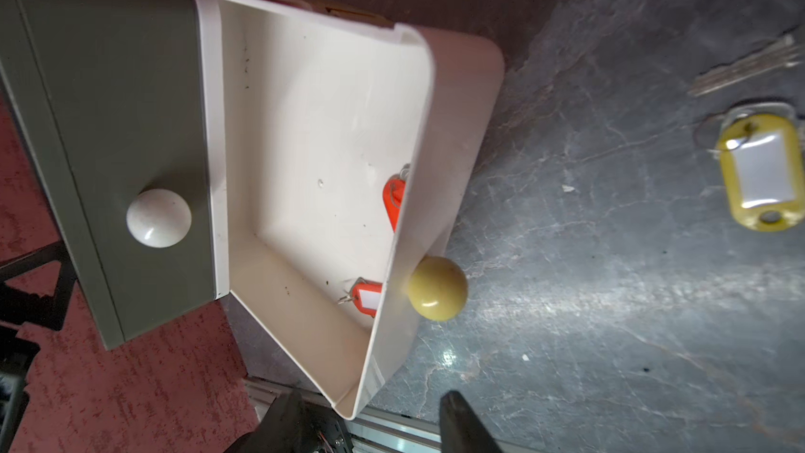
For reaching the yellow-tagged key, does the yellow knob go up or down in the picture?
Up.
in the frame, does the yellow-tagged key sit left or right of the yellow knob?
Right.
